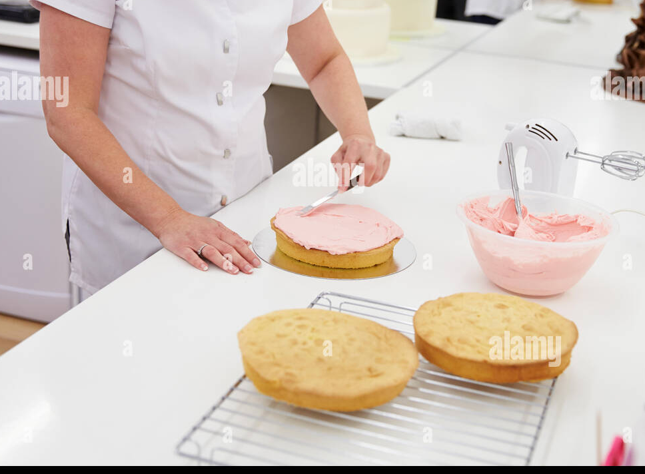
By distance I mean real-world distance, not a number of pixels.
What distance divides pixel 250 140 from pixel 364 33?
0.99 metres

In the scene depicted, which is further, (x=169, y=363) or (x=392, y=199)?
(x=392, y=199)

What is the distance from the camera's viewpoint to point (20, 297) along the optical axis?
2.57 metres

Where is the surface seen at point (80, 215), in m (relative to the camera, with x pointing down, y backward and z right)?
(-0.04, -1.49, -0.42)

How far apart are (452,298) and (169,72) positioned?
0.60 metres

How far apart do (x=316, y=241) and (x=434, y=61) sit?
1.49 m

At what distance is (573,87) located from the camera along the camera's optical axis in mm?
2334

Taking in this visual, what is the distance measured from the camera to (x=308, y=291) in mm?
1121

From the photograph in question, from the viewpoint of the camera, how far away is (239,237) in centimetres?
120

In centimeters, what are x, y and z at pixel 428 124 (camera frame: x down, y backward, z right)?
(-24, -179, 22)

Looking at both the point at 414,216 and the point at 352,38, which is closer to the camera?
the point at 414,216

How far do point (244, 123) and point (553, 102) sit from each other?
101cm

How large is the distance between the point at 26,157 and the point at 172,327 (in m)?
1.58

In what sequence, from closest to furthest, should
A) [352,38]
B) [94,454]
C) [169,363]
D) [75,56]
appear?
[94,454], [169,363], [75,56], [352,38]

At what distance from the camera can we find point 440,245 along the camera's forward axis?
50.7 inches

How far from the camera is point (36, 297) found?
101 inches

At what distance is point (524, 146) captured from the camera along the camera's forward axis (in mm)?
1388

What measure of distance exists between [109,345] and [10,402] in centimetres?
14

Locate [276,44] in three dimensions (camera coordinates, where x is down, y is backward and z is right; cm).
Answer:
(-33, -146, -8)

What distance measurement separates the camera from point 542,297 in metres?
1.13

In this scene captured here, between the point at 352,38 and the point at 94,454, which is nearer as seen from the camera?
the point at 94,454

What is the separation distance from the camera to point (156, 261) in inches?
46.4

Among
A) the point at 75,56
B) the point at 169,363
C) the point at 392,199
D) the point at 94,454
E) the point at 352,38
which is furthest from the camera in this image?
the point at 352,38
